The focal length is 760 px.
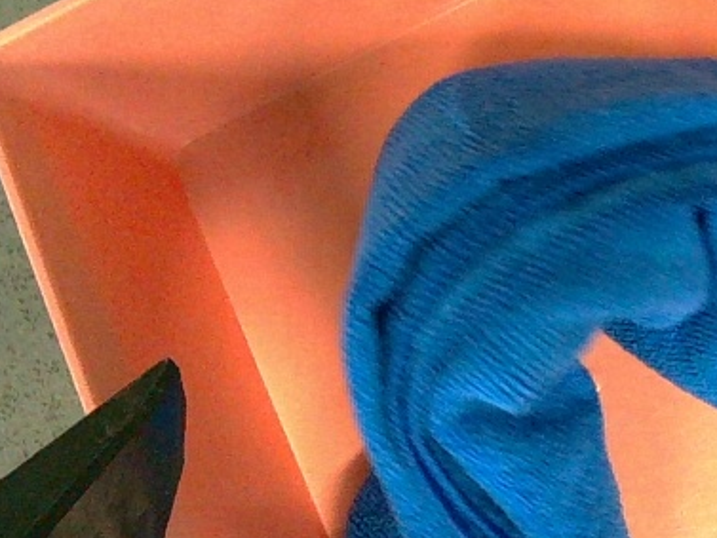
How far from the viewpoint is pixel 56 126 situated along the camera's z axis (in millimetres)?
248

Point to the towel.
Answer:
(571, 364)

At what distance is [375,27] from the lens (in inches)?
11.15

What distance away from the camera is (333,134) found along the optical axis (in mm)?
298

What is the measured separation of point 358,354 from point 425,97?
0.079 m

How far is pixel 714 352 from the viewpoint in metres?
0.220

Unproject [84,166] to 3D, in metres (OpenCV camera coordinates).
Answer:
(-0.089, -0.034, 0.253)

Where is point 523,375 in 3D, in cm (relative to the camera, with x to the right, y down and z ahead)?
(4.4, 2.8, 19.9)

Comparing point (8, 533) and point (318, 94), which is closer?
point (8, 533)

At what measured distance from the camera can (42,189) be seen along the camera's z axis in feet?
0.749

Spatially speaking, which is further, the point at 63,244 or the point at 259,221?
the point at 259,221

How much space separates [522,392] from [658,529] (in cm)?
10.6

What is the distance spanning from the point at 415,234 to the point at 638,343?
0.292 feet

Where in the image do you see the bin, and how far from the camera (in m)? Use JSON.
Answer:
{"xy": [82, 210], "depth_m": 0.241}

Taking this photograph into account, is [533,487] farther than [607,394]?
No

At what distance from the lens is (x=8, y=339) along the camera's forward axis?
32.2 cm

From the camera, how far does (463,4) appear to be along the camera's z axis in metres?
0.291

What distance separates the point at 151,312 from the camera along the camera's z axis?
251 mm

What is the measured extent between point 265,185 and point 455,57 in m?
0.090
